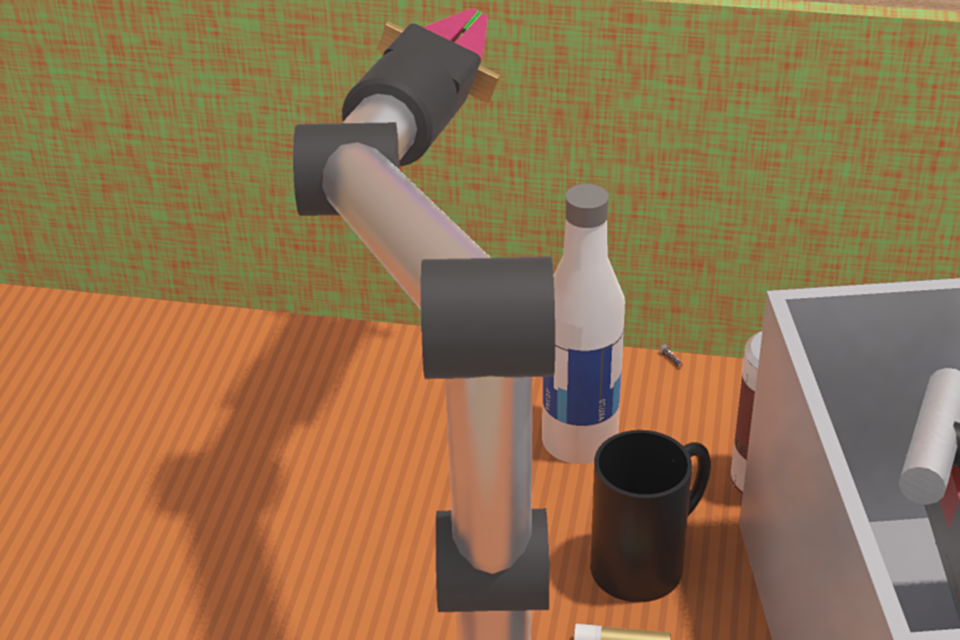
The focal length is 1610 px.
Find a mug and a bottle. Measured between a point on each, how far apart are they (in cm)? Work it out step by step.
Mug: pixel (643, 524), depth ≈ 108.8 cm
Bottle: pixel (584, 335), depth ≈ 116.6 cm
Gap across the image ≈ 13.2 cm
Depth gap = 116.6 - 108.8 = 7.8 cm
Straight-line distance = sqrt(gap across the image^2 + depth gap^2) = sqrt(13.2^2 + 7.8^2) = 15.3 cm
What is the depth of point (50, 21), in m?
1.651
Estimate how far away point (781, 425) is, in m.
1.041
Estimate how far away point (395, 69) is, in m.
1.100
